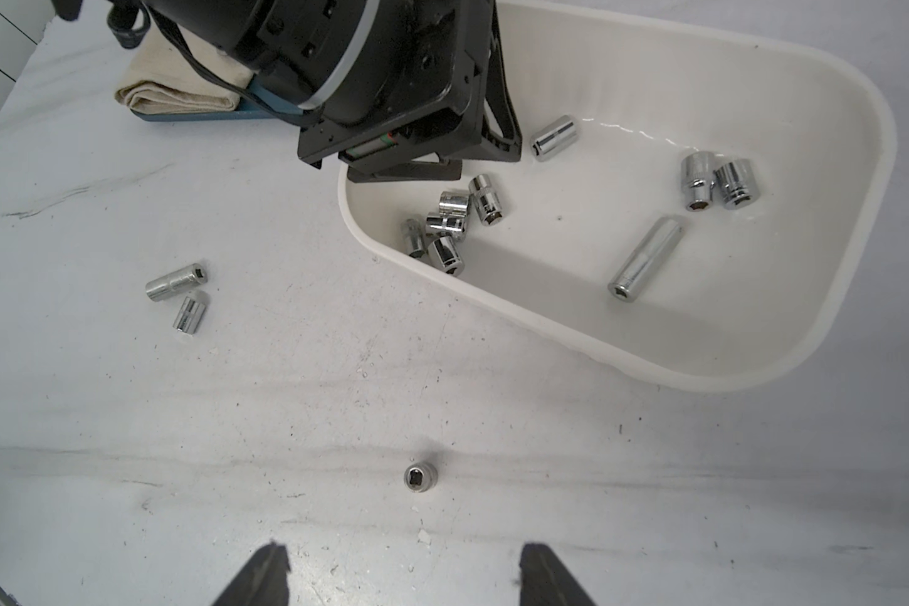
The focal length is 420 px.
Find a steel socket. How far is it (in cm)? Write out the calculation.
Location: (484, 195)
Opposite edges: (475, 176), (495, 222)
Size in the image = √((495 − 475)² + (222 − 176)²) = 50 px
Actual size ≈ 3.4 cm
Distance from the camera = focal length × actual size / size in the image = 420 × 3.4 / 50 = 28.6 cm
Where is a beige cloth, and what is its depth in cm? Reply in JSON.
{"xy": [162, 88], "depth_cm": 38.5}
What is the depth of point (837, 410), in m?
0.21
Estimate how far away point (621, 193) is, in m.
0.27
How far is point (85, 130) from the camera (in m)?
0.45
